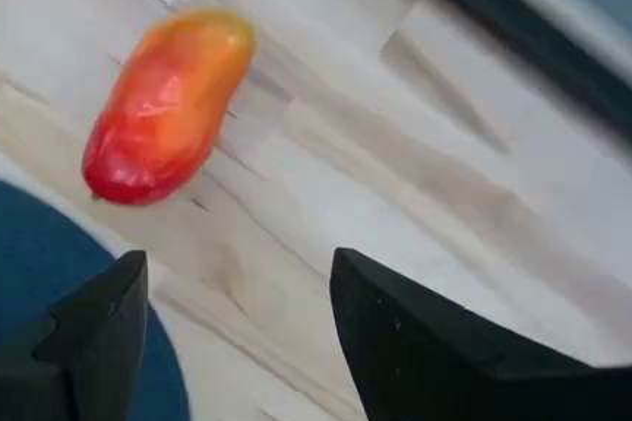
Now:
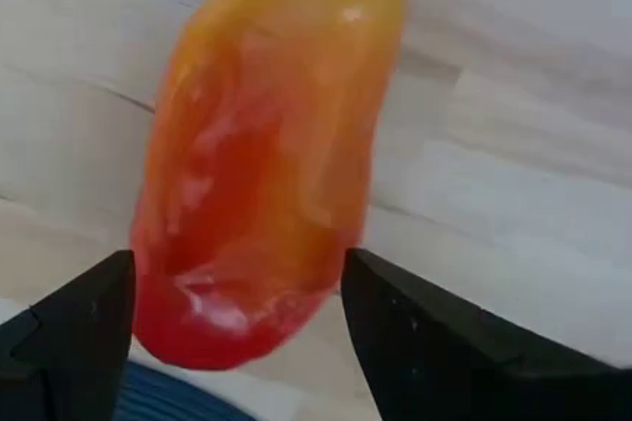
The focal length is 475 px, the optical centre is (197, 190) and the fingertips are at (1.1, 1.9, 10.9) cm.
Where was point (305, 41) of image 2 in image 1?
[203, 45]
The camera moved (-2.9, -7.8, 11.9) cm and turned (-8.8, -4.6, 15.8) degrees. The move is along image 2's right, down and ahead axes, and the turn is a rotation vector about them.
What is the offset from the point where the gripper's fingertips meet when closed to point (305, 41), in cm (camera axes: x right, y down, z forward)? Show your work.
Same point in image 1: (203, 45)
Lens distortion: small
With the camera's turn undone = (203, 45) rotated by (8.8, 4.6, -15.8) degrees = (190, -40)
Shift in x = 190 - 305 = -115 px
Pixels from centre = 190 - 197 = -7 px
Depth = (focal length * move right - pixels from centre * move ahead) / shift = (475 * (-2.9) - (-7) * 11.9) / (-115) = (-1377.5 - (-83.3)) / (-115) = -1294.2 / (-115) = 11.3 cm
Right of the camera = (x - centre x) * depth / focal length = (305 - 197) * 11.3 / 475 = 2.6 cm
Down from the camera = (y - centre y) * depth / focal length = (41 - 190) * 11.3 / 475 = -3.5 cm
From the fingertips = (right, down, depth) - fingertips = (2.6, -3.5, 11.3) - (1.1, 1.9, 10.9) = (1.5, -5.4, 0.4) cm
Is that point where the fingertips would close? no
